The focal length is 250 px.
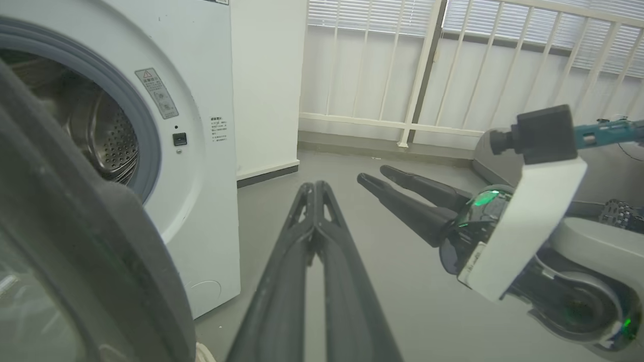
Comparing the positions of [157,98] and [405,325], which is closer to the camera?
[157,98]

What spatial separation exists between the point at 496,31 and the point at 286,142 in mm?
1540

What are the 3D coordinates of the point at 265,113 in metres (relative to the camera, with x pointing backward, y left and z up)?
(-1.206, 0.275, 0.328)

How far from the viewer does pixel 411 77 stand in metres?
1.780

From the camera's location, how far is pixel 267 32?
1.052 meters

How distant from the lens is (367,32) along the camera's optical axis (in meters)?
1.681

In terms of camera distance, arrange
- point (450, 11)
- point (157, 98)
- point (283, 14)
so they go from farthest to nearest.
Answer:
point (450, 11) → point (283, 14) → point (157, 98)

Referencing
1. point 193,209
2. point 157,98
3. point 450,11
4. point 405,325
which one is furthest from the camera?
point 450,11

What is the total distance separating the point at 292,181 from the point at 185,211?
3.006 ft

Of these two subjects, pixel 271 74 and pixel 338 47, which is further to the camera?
pixel 338 47

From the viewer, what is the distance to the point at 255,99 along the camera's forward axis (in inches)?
44.72

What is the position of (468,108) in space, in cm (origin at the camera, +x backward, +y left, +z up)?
(-181.4, -107.0, 53.1)

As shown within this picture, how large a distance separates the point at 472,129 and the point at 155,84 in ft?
6.707

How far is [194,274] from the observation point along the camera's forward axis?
0.559 metres

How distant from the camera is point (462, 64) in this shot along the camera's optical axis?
5.551ft

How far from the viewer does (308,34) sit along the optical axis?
5.665 feet

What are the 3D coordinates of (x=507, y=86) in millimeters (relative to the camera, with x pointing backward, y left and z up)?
(-1702, -1291, 660)

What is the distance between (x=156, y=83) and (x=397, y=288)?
825 millimetres

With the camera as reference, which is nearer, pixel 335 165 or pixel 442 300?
pixel 442 300

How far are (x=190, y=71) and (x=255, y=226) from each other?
71.2 cm

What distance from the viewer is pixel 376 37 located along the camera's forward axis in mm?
1686

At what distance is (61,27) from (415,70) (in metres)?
1.865

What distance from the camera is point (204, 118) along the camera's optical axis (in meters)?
0.438
